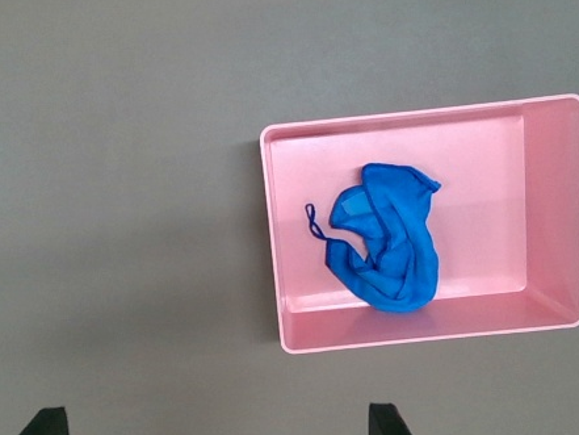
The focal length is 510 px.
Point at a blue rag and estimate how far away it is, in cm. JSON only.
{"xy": [395, 249], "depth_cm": 59.4}
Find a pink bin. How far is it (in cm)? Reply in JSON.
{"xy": [553, 200], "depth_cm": 55.8}
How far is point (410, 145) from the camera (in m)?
0.603
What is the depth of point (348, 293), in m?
0.637
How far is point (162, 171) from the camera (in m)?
0.619
